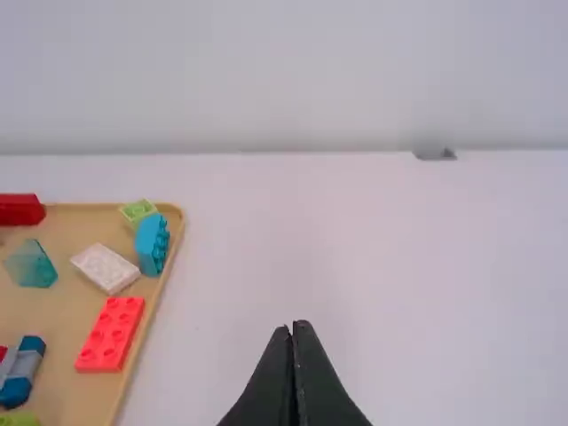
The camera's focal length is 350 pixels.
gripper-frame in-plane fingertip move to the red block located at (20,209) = Left: 11.9 inches, then down: 3.5 inches
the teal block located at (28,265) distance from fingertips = 12.6 inches
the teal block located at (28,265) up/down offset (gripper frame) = Down: 4.1 inches
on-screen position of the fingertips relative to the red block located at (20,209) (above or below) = Below
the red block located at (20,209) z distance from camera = 15.0 inches
